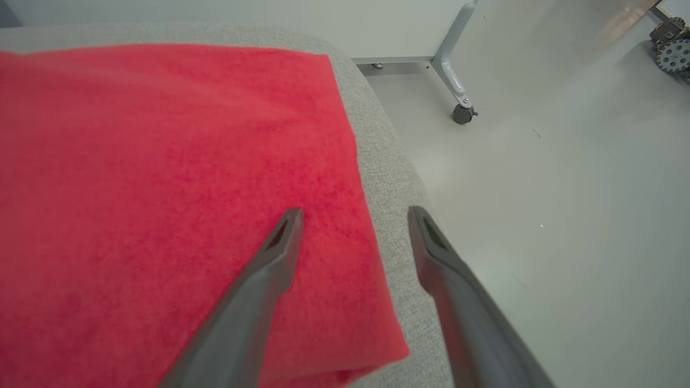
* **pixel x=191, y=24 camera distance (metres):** 0.195
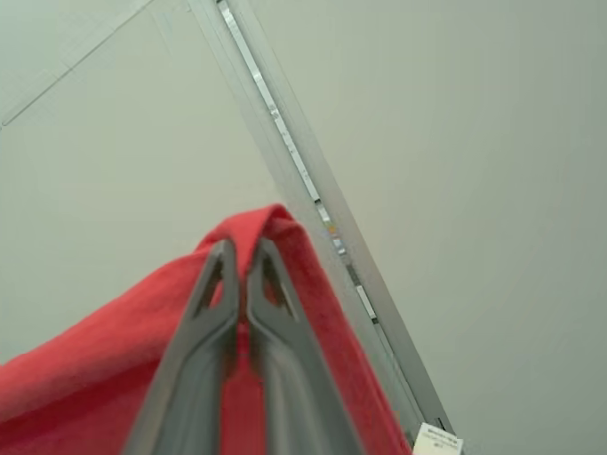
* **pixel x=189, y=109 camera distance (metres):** 0.652
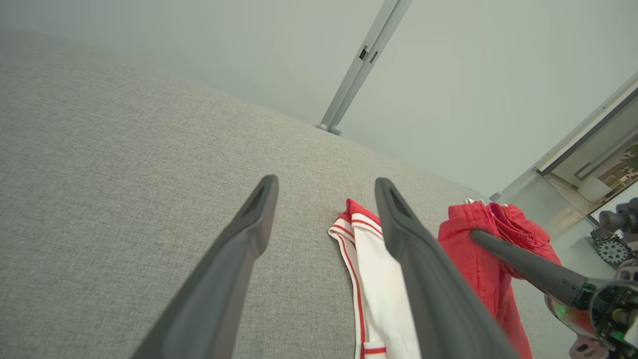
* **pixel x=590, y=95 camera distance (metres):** 0.868
